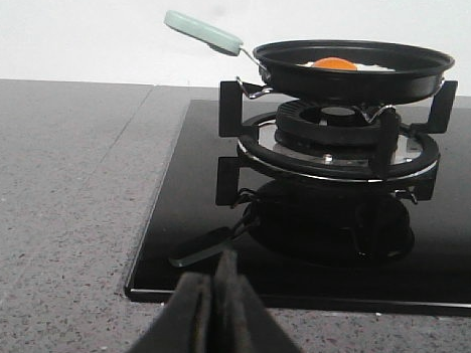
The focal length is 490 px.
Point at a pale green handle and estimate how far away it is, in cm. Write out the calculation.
Location: (203, 30)
Edges: (165, 16), (241, 50)
Size in pixels = √((241 − 165)² + (50 − 16)²) = 83 px
True size ≈ 6.4 cm
Depth = focal length × true size / size in pixels = 490 × 6.4 / 83 = 37.8 cm
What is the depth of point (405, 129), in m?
0.487
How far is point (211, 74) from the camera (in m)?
0.715
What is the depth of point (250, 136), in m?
0.446
